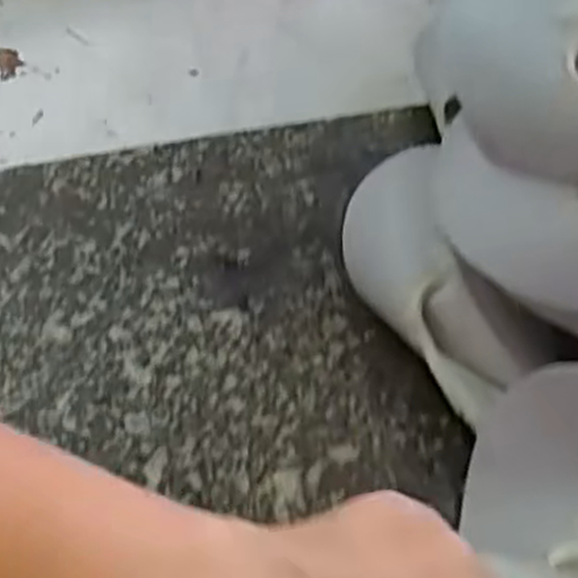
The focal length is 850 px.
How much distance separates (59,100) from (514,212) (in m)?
0.295

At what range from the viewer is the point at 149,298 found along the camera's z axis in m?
0.419

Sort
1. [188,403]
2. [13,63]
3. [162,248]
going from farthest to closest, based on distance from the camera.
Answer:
1. [13,63]
2. [162,248]
3. [188,403]

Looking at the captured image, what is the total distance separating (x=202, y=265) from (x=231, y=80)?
0.169 metres

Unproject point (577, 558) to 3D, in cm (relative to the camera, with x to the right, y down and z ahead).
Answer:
(9.9, 9.3, 32.7)

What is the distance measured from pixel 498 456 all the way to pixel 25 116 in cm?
33.1

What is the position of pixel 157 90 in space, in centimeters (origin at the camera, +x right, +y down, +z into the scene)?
(-8.6, -12.9, 53.7)

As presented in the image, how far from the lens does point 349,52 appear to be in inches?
22.89

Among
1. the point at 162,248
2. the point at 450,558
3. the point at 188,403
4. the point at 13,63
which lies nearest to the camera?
the point at 450,558

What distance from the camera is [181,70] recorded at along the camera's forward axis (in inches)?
21.57

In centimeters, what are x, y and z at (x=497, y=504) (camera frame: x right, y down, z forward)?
(8.1, 8.4, 36.4)

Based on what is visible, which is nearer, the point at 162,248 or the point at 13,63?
the point at 162,248

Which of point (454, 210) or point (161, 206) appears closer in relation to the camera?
point (454, 210)

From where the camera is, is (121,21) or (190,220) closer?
(190,220)

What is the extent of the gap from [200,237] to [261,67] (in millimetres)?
170

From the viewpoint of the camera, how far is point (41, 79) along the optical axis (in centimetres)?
53.0

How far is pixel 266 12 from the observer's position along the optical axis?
593 mm

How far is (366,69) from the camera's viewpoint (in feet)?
1.877

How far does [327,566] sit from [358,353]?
0.642 ft

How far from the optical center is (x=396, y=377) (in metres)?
0.413

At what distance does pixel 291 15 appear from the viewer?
594 mm

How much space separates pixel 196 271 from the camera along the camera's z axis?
0.432 m

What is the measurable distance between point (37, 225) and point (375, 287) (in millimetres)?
177
